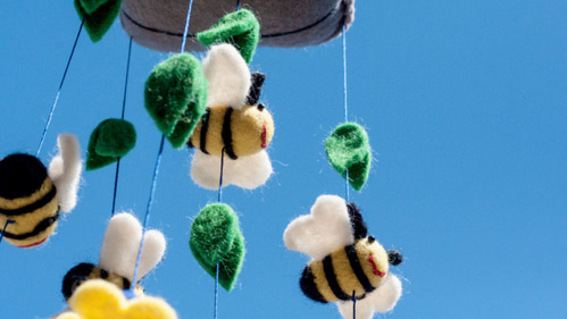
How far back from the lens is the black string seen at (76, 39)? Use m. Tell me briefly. Looks like 0.634 m.
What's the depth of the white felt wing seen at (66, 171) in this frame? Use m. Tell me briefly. Somewhere near 0.612 m.
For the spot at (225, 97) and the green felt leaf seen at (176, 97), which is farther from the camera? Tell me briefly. The spot at (225, 97) is more distant.
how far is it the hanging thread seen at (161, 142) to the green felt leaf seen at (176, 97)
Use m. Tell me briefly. They're about 0.024 m apart.
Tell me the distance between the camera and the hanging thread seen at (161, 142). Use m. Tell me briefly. Estimated at 0.534 m.
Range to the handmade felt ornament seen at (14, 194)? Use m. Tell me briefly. 0.585 m, roughly.
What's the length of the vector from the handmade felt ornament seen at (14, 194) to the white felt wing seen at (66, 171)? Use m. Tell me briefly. The distance is about 0.037 m.
